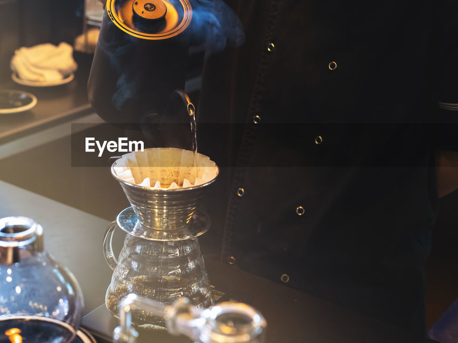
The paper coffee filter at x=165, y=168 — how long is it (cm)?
Maybe 10 cm.
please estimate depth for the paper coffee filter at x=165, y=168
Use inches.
35 in from the camera.
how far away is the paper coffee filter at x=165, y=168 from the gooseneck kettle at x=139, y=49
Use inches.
It comes to 11 in.
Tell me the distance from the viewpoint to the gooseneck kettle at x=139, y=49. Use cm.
111 cm from the camera.
